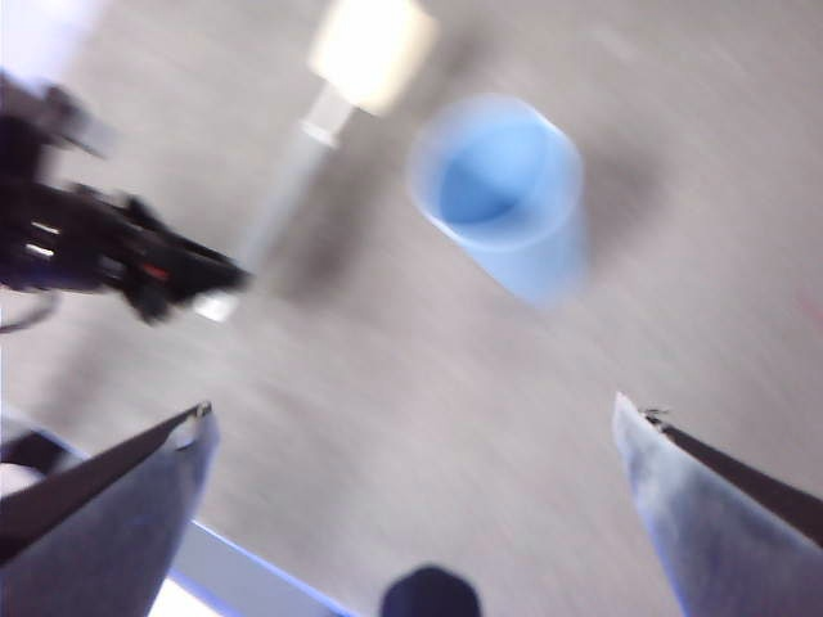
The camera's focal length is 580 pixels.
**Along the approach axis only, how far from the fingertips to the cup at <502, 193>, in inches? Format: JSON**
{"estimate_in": 10.6}

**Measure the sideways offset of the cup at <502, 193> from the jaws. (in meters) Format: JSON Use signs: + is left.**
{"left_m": -0.054}

